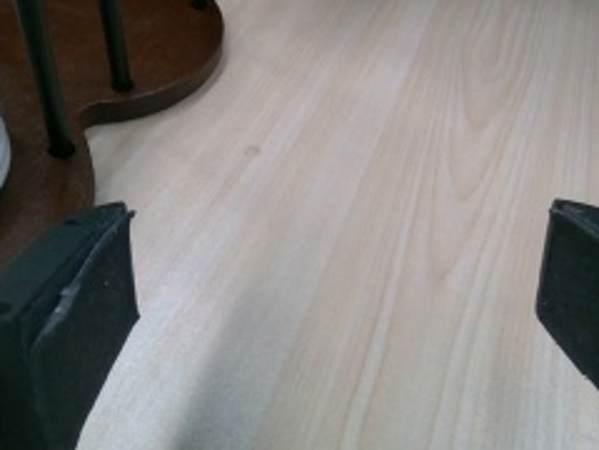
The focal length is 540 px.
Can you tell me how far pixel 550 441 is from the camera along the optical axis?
15.9cm

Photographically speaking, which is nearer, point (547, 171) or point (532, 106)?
point (547, 171)

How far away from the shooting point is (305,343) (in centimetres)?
16.4

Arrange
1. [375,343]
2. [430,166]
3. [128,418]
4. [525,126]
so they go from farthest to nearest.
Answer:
[525,126] → [430,166] → [375,343] → [128,418]

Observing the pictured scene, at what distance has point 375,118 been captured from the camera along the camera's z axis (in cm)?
22.8

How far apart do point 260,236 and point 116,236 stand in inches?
3.76

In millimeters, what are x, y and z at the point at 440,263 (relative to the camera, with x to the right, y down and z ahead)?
(48, 13, 189)

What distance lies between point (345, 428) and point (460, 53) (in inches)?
7.61

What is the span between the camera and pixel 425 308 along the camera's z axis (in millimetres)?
177

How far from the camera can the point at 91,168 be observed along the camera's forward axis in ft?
0.577

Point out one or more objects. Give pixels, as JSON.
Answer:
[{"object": "brown two-ring cup holder", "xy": [153, 36]}]

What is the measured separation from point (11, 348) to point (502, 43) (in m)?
0.276

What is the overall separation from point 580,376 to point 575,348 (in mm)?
95

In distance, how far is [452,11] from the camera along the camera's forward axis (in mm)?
288

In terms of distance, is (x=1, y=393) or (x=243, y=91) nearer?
(x=1, y=393)

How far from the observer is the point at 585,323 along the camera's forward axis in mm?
88

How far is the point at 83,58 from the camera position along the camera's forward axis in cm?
20.4

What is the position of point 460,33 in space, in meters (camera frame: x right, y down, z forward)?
(0.083, -0.098, 0.276)
